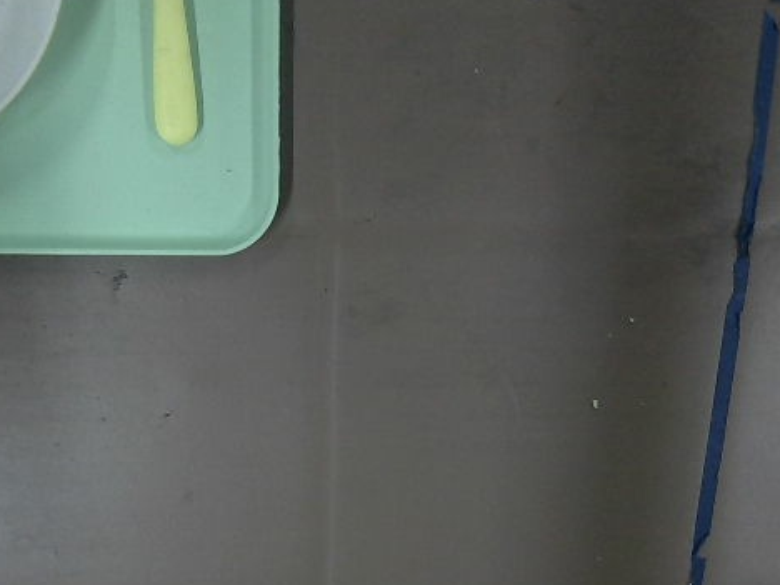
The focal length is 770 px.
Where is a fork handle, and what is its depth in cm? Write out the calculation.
Position in the image: (172, 65)
Edges: (153, 64), (194, 62)
Apparent span = sqrt((194 - 153)^2 + (64 - 62)^2) = 41 px
Physical span: about 2.2 cm
Depth = focal length * physical span / apparent span = 770 * 2.2 / 41 = 41.3 cm
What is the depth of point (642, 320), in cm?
44.7
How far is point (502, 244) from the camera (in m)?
0.434
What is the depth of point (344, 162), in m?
0.420
